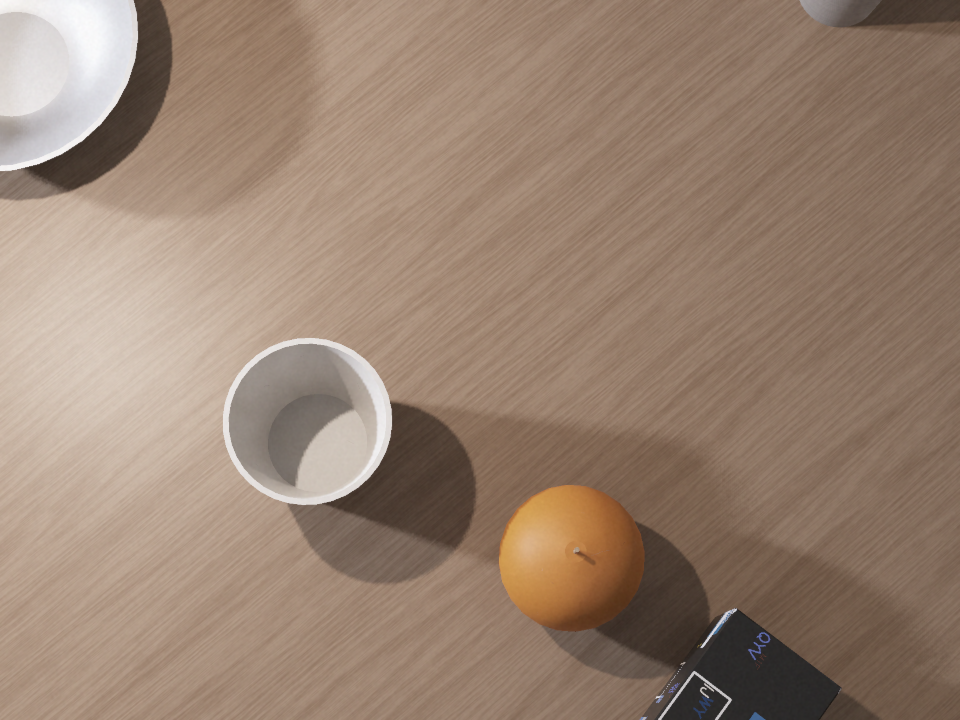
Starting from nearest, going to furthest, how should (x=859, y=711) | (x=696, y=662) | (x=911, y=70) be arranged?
(x=696, y=662), (x=859, y=711), (x=911, y=70)

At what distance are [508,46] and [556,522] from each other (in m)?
0.291

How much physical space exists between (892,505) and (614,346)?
0.176 m

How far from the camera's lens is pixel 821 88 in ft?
3.491

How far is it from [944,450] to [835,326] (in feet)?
0.298

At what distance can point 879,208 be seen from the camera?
1050mm

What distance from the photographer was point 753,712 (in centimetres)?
91.6

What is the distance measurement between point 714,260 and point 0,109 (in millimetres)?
413

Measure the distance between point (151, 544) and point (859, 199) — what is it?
441 millimetres

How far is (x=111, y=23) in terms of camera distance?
104.4 cm

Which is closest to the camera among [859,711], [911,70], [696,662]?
[696,662]

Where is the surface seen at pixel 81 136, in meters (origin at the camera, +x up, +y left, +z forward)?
(0.121, 0.216, 1.003)

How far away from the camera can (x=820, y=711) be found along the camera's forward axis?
91.7 centimetres

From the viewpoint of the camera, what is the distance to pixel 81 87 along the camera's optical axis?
105.2 centimetres

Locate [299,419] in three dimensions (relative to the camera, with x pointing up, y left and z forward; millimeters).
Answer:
(-33, 99, 1017)

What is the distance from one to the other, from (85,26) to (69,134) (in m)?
0.070

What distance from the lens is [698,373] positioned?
3.379 feet

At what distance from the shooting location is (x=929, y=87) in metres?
1.065

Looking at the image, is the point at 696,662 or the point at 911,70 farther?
the point at 911,70

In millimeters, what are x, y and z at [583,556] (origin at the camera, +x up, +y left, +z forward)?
(-100, -52, 938)

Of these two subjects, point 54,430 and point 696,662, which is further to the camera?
point 54,430

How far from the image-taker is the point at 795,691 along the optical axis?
919 mm
